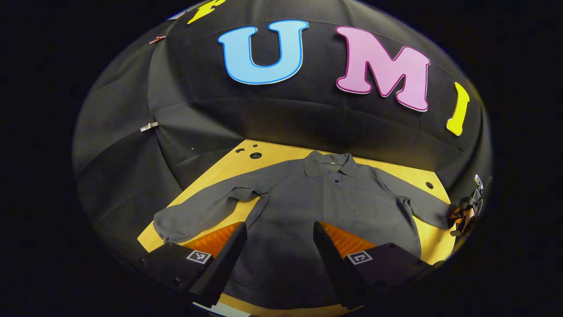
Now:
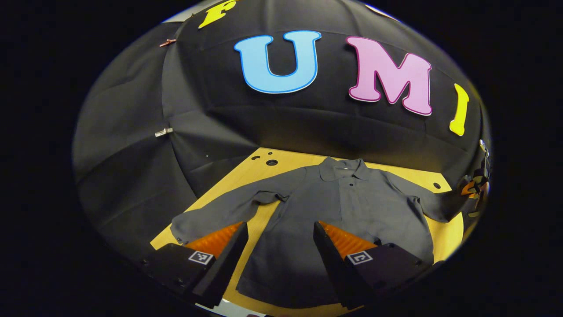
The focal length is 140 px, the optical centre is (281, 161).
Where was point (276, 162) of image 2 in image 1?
[260, 155]
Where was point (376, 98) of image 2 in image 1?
[366, 90]
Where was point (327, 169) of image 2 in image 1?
[312, 163]
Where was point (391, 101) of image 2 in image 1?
[383, 94]
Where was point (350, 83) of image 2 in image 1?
[338, 74]
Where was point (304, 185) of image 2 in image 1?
[286, 181]
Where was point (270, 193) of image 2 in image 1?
[247, 189]
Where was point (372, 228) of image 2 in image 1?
[355, 230]
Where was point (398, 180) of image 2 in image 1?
[388, 177]
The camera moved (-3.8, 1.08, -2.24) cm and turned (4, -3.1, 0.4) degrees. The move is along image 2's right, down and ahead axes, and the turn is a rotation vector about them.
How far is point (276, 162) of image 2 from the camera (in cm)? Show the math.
Same point in image 1: (260, 155)
Lens distortion: small
Without the rotation = (260, 155) rotated by (-4, 3.1, -0.4) degrees = (268, 165)
Disparity in x = 268 − 276 = -8 px, too small to triangulate
Estimated depth ≈ 65.3 cm
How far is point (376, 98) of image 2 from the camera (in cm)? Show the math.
Same point in image 1: (366, 90)
Lens distortion: too large to triangulate
Estimated depth ≈ 35.9 cm
